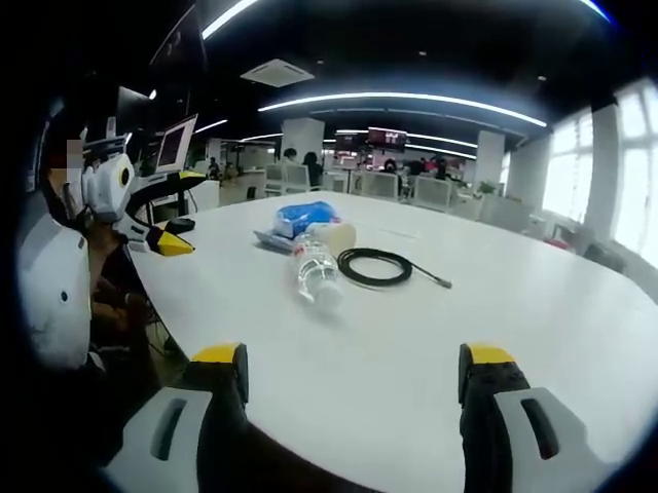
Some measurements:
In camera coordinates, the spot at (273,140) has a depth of 198 inches.
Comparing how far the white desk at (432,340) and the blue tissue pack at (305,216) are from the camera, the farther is the blue tissue pack.
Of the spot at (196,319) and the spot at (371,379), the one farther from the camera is the spot at (196,319).
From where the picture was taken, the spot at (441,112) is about 166 inches away.
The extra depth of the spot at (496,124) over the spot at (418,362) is 143 inches.
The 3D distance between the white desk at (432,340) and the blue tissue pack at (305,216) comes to 14 inches.
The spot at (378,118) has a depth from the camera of 199 inches.
